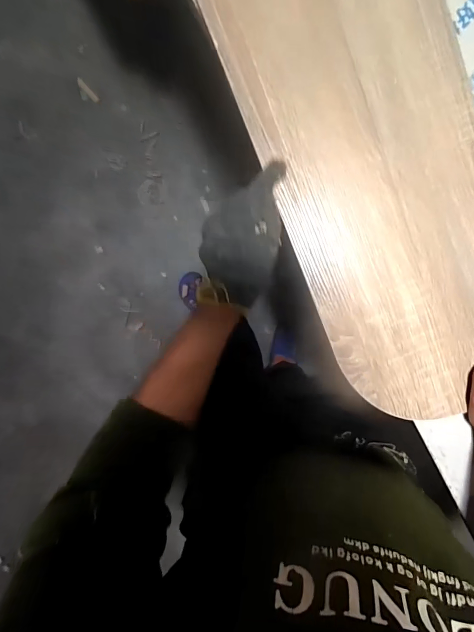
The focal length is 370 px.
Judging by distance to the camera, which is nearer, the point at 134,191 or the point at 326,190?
the point at 326,190

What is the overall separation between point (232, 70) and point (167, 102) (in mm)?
907

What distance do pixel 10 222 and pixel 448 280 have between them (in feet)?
4.438

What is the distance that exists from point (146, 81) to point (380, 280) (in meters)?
1.114

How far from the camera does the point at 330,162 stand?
377mm

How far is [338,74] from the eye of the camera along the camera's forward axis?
367 millimetres

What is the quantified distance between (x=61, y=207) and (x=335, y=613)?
1.285 metres

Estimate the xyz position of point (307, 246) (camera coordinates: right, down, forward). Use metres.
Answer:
(0.082, -0.075, 0.390)

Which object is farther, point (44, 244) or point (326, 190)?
point (44, 244)

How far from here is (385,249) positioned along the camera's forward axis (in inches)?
15.08

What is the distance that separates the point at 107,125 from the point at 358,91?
39.65 inches

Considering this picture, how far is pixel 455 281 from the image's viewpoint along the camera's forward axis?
378 millimetres

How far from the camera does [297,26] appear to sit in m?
0.367

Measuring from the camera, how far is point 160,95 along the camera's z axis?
117.4cm

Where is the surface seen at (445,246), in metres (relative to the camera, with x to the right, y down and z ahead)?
(0.236, -0.077, 0.375)

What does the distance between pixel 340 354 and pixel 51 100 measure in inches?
48.25

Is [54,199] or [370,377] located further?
[54,199]

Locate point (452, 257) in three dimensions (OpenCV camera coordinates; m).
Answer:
(0.245, -0.065, 0.375)

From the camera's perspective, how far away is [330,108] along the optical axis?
0.372 metres

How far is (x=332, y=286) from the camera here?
1.285 feet

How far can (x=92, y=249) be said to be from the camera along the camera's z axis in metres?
1.261
